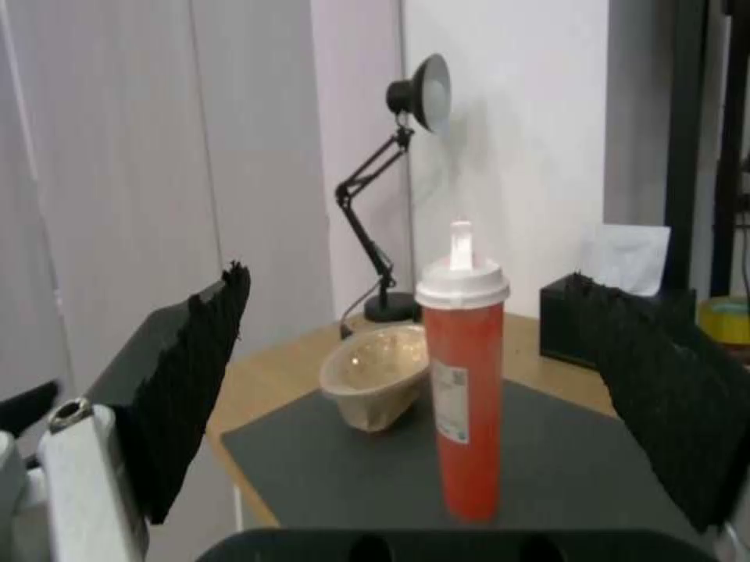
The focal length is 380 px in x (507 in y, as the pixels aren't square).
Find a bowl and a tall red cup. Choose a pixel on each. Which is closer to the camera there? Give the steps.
Bowl: pixel (371, 364), depth ≈ 61.4 cm
Tall red cup: pixel (462, 289), depth ≈ 33.5 cm
Comparison: 33.5 < 61.4
Answer: tall red cup
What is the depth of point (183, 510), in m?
1.180
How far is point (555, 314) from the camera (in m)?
0.660
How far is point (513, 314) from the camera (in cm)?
90.6
